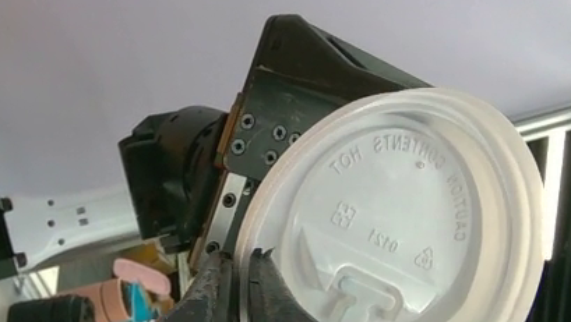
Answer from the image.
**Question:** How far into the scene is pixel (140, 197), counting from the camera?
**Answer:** That's 0.373m.

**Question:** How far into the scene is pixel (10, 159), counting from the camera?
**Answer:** That's 0.786m.

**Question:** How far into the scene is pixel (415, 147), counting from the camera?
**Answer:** That's 0.160m.

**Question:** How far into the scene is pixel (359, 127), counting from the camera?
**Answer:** That's 0.154m.

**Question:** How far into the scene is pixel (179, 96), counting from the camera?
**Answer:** That's 0.785m.

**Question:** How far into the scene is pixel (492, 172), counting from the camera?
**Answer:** That's 0.165m.

